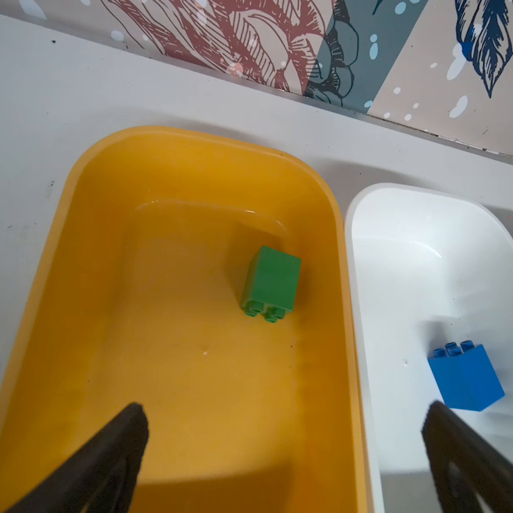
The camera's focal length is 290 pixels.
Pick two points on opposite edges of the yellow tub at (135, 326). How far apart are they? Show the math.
True size ≈ 16.3 cm
Opposite edges: (22, 319), (351, 319)
Size in the image = 351 - 22 = 329 px
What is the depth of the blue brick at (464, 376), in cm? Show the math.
True size ≈ 4.4 cm
Opposite edges: (439, 388), (491, 365)
Size in the image = sqrt((491 - 439)^2 + (388 - 365)^2) = 57 px
Depth = focal length * true size / size in the image = 290 * 4.4 / 57 = 22.4 cm
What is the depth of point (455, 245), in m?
0.28
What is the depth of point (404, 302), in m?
0.26
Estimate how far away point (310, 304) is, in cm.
21.5
